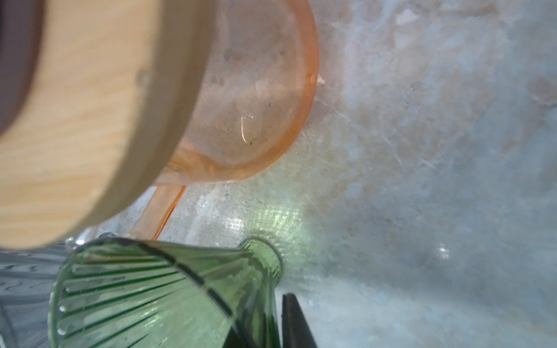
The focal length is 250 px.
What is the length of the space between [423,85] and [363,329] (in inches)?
4.61

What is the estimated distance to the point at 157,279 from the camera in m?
0.107

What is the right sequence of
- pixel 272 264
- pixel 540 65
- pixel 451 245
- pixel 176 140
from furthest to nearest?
pixel 272 264 > pixel 451 245 > pixel 540 65 > pixel 176 140

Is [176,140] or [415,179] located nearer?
[176,140]

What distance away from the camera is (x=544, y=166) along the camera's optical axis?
0.098 m

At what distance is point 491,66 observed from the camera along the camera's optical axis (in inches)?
3.82

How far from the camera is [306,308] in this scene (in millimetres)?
143

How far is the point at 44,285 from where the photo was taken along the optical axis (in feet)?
0.382

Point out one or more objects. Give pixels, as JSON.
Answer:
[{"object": "green ribbed glass dripper", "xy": [148, 308]}]

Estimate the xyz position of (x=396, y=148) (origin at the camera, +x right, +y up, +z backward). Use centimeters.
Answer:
(5.3, 1.1, -11.3)

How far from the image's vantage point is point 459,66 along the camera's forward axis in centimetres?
10.0

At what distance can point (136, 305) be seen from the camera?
10.7 centimetres

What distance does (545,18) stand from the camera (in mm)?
90

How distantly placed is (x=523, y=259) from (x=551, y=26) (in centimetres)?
8.3

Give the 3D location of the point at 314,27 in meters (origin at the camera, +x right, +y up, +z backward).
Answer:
(0.017, 0.065, -0.115)

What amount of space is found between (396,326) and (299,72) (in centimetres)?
12.9

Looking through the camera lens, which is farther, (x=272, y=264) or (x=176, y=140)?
(x=272, y=264)

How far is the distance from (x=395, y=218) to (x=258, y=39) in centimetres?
10.7
